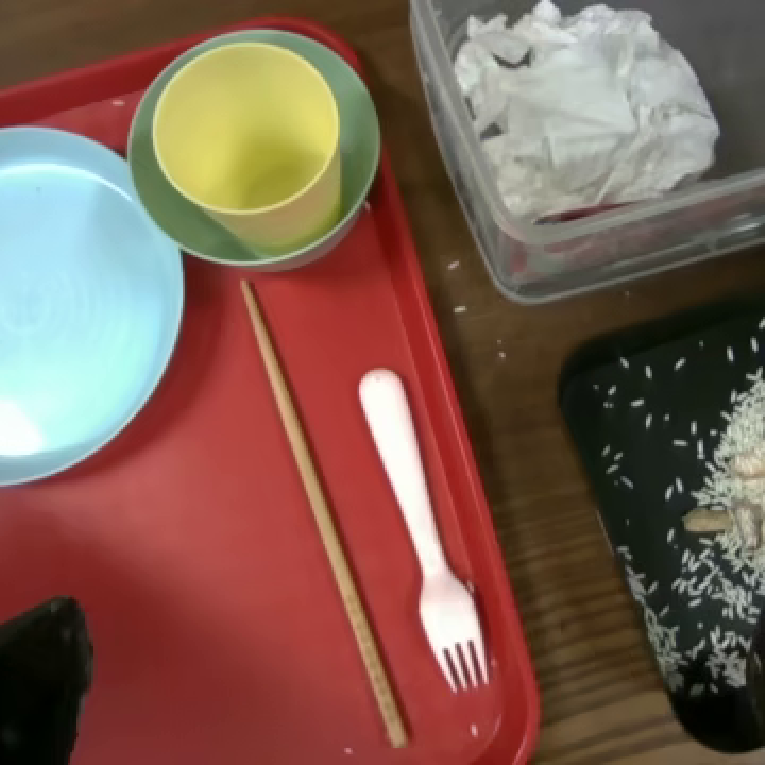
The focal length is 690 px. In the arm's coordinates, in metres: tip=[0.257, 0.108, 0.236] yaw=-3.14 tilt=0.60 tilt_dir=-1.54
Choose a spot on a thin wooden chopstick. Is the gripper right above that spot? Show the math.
Thin wooden chopstick: pixel (389, 710)
Where the gripper would land: (429, 541)
Error right in the image ≈ -0.018 m
Error up in the image ≈ -0.078 m
Image right, in the arm's axes = (cos(yaw), sin(yaw)) = (cos(-3.14), sin(-3.14)) = (-1.000, -0.002)
Image up, in the arm's axes = (-sin(yaw), cos(yaw)) = (0.002, -1.000)
Move = error right × image right + error up × image up = -0.018 × (-1.000, -0.002) + (-0.078) × (0.002, -1.000) = (0.018, 0.078) m
Target = tip + move = (0.257, 0.108) + (0.018, 0.078) = (0.275, 0.186) m
Distance to move = √(0.018² + 0.078²) = 0.080 m
Lined up (within 0.02 m)? 0.080 ≥ 0.02, so no
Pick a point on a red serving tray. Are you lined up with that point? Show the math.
Red serving tray: pixel (166, 532)
Where the gripper would land: (429, 541)
Error right in the image ≈ -0.130 m
Error up in the image ≈ 0.003 m
Image right, in the arm's axes = (cos(yaw), sin(yaw)) = (cos(-3.14), sin(-3.14)) = (-1.000, -0.002)
Image up, in the arm's axes = (-sin(yaw), cos(yaw)) = (0.002, -1.000)
Move = error right × image right + error up × image up = -0.130 × (-1.000, -0.002) + 0.003 × (0.002, -1.000) = (0.130, -0.003) m
Target = tip + move = (0.257, 0.108) + (0.130, -0.003) = (0.387, 0.105) m
Distance to move = √(0.130² + (-0.003)²) = 0.130 m
Lined up (within 0.02 m)? 0.130 ≥ 0.02, so no
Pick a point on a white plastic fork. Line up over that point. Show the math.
White plastic fork: pixel (451, 623)
Where the gripper would land: (429, 541)
Error right in the image ≈ 0.011 m
Error up in the image ≈ -0.037 m
Image right, in the arm's axes = (cos(yaw), sin(yaw)) = (cos(-3.14), sin(-3.14)) = (-1.000, -0.002)
Image up, in the arm's axes = (-sin(yaw), cos(yaw)) = (0.002, -1.000)
Move = error right × image right + error up × image up = 0.011 × (-1.000, -0.002) + (-0.037) × (0.002, -1.000) = (-0.011, 0.037) m
Target = tip + move = (0.257, 0.108) + (-0.011, 0.037) = (0.246, 0.145) m
Distance to move = √((-0.011)² + 0.037²) = 0.039 m
Lined up before the move (within 0.02 m)? 0.039 ≥ 0.02, so no
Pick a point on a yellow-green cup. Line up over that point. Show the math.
Yellow-green cup: pixel (247, 115)
Where the gripper would land: (429, 541)
Error right in the image ≈ -0.079 m
Error up in the image ≈ 0.181 m
Image right, in the arm's axes = (cos(yaw), sin(yaw)) = (cos(-3.14), sin(-3.14)) = (-1.000, -0.002)
Image up, in the arm's axes = (-sin(yaw), cos(yaw)) = (0.002, -1.000)
Move = error right × image right + error up × image up = -0.079 × (-1.000, -0.002) + 0.181 × (0.002, -1.000) = (0.079, -0.181) m
Target = tip + move = (0.257, 0.108) + (0.079, -0.181) = (0.336, -0.073) m
Distance to move = √(0.079² + (-0.181)²) = 0.197 m
Lined up before the move (within 0.02 m)? 0.197 ≥ 0.02, so no
